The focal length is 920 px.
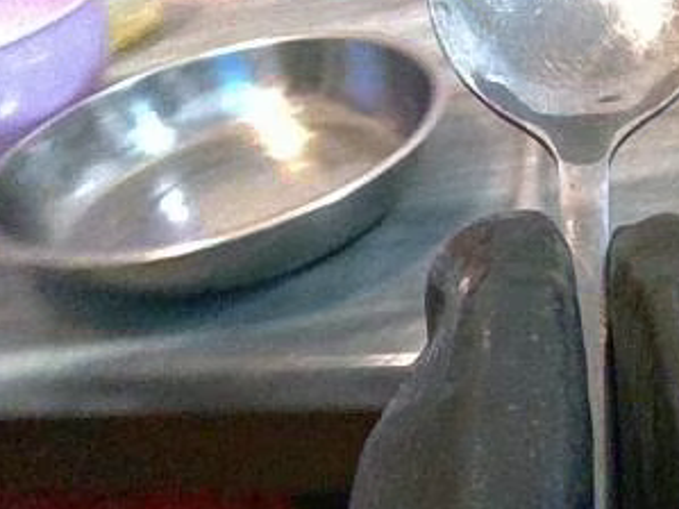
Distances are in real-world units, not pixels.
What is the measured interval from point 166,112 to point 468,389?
1.020 feet

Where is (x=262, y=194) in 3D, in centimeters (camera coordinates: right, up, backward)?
(-2.5, 2.1, -32.1)

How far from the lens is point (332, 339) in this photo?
25.0 centimetres

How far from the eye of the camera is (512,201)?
281 mm

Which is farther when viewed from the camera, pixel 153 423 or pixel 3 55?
pixel 3 55

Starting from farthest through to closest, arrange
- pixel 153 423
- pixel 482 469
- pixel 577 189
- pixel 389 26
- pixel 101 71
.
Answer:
1. pixel 389 26
2. pixel 101 71
3. pixel 153 423
4. pixel 577 189
5. pixel 482 469

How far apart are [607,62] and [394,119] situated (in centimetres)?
20.7

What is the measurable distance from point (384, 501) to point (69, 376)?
22.5cm

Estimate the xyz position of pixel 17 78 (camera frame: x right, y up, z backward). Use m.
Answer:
(-0.109, 0.061, -0.338)

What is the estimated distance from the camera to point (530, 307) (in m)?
0.075

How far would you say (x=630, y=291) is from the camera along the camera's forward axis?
0.264 ft

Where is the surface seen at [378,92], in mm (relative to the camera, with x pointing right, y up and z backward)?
(14, 58, -329)

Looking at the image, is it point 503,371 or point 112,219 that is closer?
point 503,371

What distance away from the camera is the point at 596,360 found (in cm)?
9.1

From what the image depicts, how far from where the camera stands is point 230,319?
269 mm

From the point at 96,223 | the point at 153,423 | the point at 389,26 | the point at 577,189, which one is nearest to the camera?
the point at 577,189

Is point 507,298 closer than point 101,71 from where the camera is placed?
Yes

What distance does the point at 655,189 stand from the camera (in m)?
0.268

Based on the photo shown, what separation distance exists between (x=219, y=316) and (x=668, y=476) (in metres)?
0.216

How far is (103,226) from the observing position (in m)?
0.321

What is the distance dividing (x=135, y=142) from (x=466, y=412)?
30.6 cm

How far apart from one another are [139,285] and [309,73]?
121mm

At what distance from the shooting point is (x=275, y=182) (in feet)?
1.060
